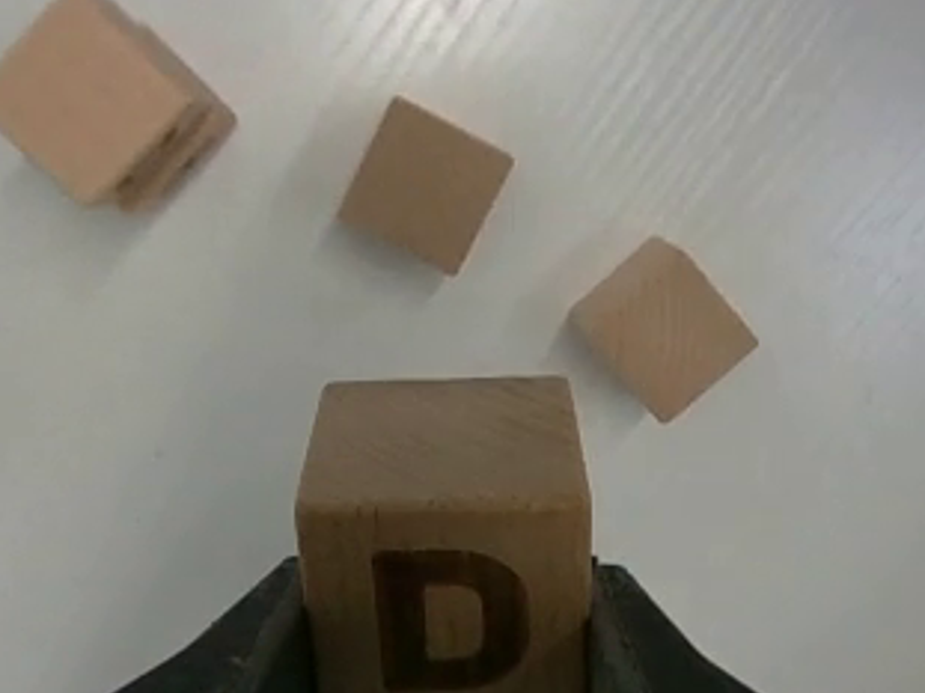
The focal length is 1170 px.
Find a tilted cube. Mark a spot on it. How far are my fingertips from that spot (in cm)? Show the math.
Where the fingertips would meet: pixel (455, 584), depth: about 14.9 cm
Tilted cube: pixel (664, 328), depth: about 26.8 cm
Forward = object depth - fingertip depth = 26.8 - 14.9 = 11.9 cm
Right of the fingertips: about 4.3 cm
Down from the fingertips: about -4.4 cm
Straight-line distance = sqrt(forward^2 + right^2 + down^2) = sqrt(11.9^2 + 4.3^2 + (-4.4)^2) = 13.4 cm
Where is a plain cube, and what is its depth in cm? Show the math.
Position in the image: (426, 185)
Opposite edges: (392, 250), (455, 125)
Span in pixels = sqrt((455 - 392)^2 + (250 - 125)^2) = 140 px
Actual span: about 3.0 cm
Depth = focal length * actual span / span in pixels = 1170 * 3.0 / 140 = 25.1 cm
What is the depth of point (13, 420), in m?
0.290
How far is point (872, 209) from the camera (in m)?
0.293
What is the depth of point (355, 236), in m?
0.285
